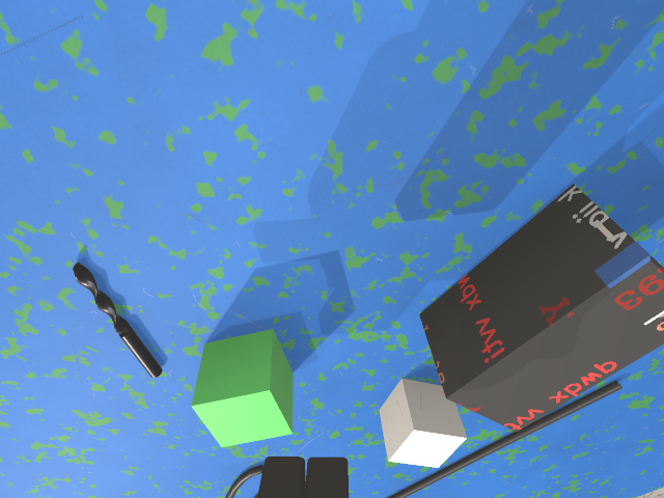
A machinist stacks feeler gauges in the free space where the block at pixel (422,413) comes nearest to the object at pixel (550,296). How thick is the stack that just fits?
Around 0.029 m

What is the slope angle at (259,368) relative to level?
Around 90 degrees

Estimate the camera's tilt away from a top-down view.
Around 37 degrees

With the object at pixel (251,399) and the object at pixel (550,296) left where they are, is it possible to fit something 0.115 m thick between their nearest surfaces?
No

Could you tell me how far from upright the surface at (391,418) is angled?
Around 0 degrees

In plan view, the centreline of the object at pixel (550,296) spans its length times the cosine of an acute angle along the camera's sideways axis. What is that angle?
Around 52 degrees

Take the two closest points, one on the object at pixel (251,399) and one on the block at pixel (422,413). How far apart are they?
Around 0.050 m

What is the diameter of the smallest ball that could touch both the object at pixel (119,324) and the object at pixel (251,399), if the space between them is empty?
Around 0.022 m

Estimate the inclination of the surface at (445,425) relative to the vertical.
Around 0 degrees

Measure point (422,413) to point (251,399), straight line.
Around 0.079 m

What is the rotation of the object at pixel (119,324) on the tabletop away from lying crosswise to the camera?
Around 77 degrees

